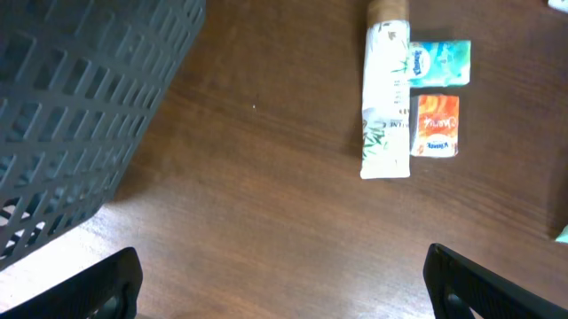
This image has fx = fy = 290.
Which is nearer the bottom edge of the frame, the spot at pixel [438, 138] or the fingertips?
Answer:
The fingertips are nearer the bottom of the frame than the spot at pixel [438, 138].
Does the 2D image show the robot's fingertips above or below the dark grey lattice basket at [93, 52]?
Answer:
In the 2D image, the robot's fingertips are below the dark grey lattice basket at [93, 52].
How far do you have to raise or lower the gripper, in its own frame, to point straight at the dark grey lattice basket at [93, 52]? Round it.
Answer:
Shift 0.05 m up.
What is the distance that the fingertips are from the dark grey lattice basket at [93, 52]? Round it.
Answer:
About 0.20 m straight-line.
